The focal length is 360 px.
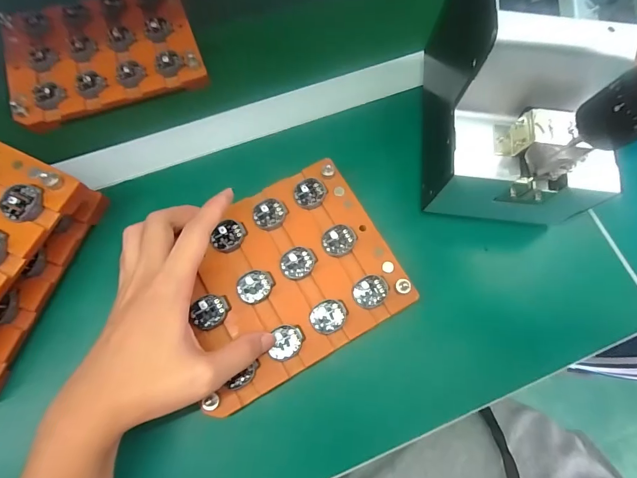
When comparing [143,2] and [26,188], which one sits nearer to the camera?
[26,188]

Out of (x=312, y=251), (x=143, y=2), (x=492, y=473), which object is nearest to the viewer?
(x=312, y=251)

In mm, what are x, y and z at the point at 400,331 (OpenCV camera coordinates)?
(98, 111, 430)

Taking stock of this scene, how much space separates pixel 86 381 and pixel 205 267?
4.41 inches

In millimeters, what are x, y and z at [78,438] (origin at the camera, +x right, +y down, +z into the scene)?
(-134, 111, 201)

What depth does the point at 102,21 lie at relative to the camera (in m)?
0.389

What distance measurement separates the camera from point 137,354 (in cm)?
21.4

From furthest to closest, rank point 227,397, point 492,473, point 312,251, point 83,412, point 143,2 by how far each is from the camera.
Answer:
point 143,2
point 492,473
point 312,251
point 227,397
point 83,412

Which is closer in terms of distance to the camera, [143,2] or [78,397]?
[78,397]

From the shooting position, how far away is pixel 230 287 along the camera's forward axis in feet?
0.960

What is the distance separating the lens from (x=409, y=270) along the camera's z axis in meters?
0.424

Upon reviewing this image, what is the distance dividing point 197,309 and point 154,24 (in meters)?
0.308

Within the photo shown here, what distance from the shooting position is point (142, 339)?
0.218 metres

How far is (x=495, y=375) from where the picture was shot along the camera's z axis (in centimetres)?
40.4

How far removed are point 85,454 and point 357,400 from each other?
28.2 cm

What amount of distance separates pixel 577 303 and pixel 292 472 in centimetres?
33.3

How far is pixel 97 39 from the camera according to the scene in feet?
1.251

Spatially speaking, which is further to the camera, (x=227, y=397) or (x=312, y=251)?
(x=312, y=251)

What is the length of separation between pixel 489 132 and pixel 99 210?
32.7cm

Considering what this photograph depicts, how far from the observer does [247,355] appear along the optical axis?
0.798 feet

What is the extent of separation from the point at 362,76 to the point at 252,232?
0.194m

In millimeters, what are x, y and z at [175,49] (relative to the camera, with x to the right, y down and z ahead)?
(-148, -196, 374)

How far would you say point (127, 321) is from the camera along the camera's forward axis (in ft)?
0.741
